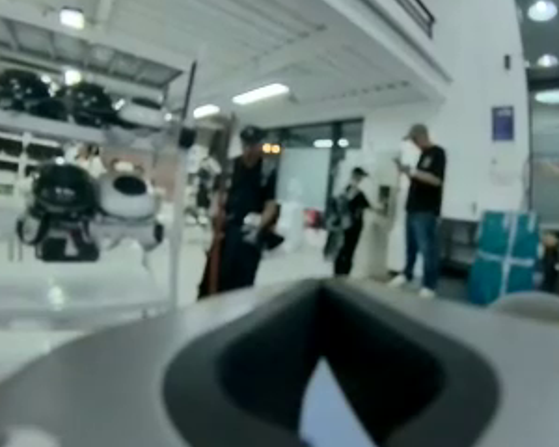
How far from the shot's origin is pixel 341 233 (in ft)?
11.14

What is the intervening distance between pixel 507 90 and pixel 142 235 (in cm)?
397.9

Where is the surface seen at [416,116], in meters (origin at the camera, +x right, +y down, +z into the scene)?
(1.949, -1.457, 3.464)

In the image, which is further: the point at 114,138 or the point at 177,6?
the point at 177,6

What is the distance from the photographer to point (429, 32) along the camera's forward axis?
9.893 feet

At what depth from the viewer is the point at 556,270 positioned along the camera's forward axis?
2.04 meters

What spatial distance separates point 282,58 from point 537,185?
3.42 meters

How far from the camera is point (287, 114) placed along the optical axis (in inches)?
210.30

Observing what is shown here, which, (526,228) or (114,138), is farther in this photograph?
(526,228)

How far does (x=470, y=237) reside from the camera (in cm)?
303.7

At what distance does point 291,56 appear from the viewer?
105.38 inches

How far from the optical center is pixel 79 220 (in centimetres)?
112.4

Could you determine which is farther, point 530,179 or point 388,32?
point 530,179

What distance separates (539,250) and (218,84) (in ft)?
15.16

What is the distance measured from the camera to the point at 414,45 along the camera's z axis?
2328 mm

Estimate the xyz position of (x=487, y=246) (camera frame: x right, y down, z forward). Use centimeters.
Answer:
(189.2, 31.8, 225.2)

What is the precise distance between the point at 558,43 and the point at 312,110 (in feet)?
13.47

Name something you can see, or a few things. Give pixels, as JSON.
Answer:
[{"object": "blue plate", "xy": [332, 431]}]
